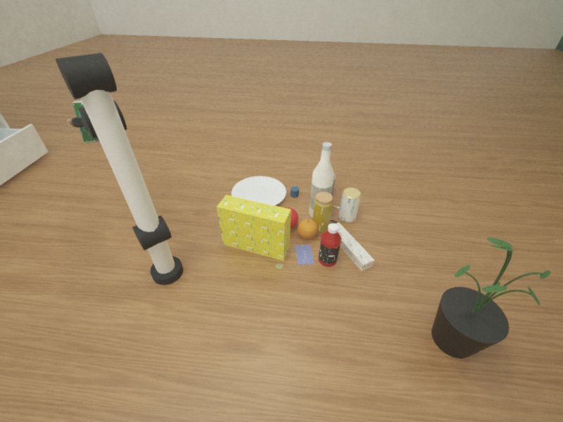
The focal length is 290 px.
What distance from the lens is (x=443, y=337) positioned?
711 mm

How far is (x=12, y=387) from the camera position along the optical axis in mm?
669

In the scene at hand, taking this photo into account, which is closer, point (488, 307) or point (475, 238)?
point (488, 307)

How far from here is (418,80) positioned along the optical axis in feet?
8.146

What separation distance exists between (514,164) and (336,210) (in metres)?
1.017

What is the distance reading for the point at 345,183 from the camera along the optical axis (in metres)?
1.309

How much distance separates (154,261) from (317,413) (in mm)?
578

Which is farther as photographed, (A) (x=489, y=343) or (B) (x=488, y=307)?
(B) (x=488, y=307)

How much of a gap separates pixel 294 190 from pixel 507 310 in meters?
0.795

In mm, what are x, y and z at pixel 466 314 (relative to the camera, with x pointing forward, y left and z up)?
(681, -437, -243)

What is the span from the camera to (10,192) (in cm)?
122.9

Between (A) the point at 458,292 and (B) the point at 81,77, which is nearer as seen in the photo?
(B) the point at 81,77

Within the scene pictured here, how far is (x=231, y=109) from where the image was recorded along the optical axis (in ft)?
6.395

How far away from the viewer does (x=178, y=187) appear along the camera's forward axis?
4.165 ft

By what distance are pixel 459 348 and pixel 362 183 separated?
0.772 meters

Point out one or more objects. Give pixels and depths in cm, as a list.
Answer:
- box (355, 250): 95.8 cm
- can (349, 205): 105.1 cm
- plate (260, 190): 125.4 cm

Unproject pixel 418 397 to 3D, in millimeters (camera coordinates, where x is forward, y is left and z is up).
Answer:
(663, -314, -428)

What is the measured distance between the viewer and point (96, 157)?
4.761 ft
